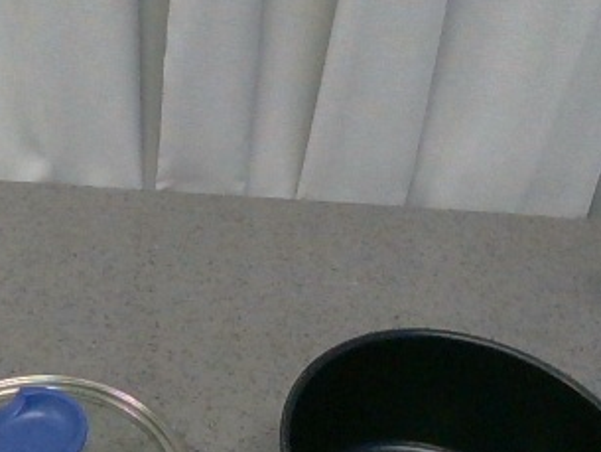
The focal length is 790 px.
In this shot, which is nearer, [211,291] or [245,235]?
[211,291]

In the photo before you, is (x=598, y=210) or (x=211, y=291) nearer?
(x=211, y=291)

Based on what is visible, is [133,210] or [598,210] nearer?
[133,210]

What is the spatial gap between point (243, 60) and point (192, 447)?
0.320 metres

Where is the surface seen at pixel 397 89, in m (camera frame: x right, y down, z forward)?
(0.077, -0.110, 0.658)

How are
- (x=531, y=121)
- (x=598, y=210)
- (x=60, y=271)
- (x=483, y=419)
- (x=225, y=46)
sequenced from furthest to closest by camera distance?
(x=598, y=210) > (x=531, y=121) > (x=225, y=46) > (x=60, y=271) > (x=483, y=419)

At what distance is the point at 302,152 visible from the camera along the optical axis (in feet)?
2.288

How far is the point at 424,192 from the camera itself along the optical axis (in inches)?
28.82

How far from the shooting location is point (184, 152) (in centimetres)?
67.2

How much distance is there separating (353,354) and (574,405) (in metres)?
0.110

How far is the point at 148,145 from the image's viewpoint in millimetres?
677

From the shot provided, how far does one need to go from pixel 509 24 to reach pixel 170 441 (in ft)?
1.390

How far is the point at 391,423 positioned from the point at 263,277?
0.613 feet

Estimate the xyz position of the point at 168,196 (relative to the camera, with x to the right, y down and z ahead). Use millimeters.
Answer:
(-116, -26, 686)

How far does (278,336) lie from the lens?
546 mm

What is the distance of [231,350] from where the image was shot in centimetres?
52.6

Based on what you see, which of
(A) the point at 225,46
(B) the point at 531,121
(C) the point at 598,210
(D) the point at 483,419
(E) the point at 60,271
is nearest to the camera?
(D) the point at 483,419

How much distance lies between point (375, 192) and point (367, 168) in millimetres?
27

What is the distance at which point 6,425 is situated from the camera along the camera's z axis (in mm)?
379

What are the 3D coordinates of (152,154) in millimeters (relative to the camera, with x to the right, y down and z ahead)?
(-130, -62, 682)

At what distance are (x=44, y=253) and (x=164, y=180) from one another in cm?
14.0

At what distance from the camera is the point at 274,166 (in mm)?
701

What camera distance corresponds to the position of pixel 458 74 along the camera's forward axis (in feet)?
2.221
